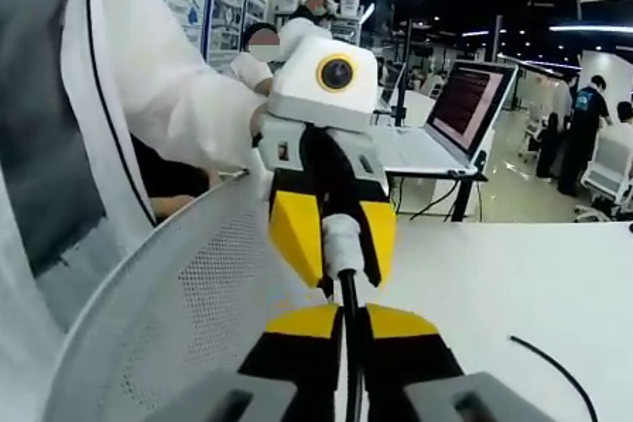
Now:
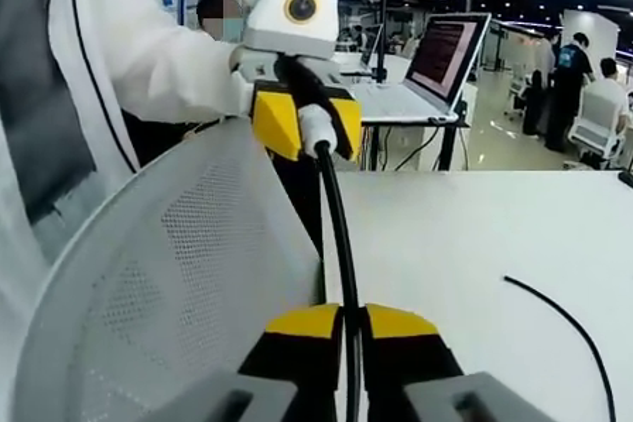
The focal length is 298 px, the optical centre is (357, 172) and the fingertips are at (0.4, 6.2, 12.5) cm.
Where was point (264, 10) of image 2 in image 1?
[294, 72]
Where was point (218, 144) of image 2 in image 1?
[237, 200]
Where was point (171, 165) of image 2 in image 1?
[189, 221]
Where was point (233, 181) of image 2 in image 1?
[250, 235]
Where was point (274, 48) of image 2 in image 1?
[302, 118]
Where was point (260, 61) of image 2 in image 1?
[285, 135]
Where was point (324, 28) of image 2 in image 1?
[360, 99]
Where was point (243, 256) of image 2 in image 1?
[256, 310]
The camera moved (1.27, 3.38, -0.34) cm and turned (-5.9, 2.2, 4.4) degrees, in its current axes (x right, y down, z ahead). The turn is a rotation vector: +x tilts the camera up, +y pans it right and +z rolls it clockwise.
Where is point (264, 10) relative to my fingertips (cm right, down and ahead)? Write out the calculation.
Same point in image 1: (294, 72)
Lens distortion: too large to triangulate
Depth ≈ 19.6 cm
Right of the camera ≈ -7.0 cm
Down from the camera ≈ -12.4 cm
From the fingertips = (right, down, depth) - fingertips = (-7.0, -12.4, 19.6) - (0.4, 6.2, 12.5) = (-7.4, -18.6, 7.1) cm
Between the fingers? no
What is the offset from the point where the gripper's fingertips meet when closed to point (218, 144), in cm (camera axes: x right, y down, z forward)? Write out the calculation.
Same point in image 1: (237, 200)
Lens distortion: too large to triangulate
Depth ≈ 27.0 cm
Right of the camera ≈ -13.6 cm
Down from the camera ≈ -2.8 cm
From the fingertips = (right, down, depth) - fingertips = (-13.6, -2.8, 27.0) - (0.4, 6.2, 12.5) = (-14.0, -9.0, 14.5) cm
Between the fingers? no
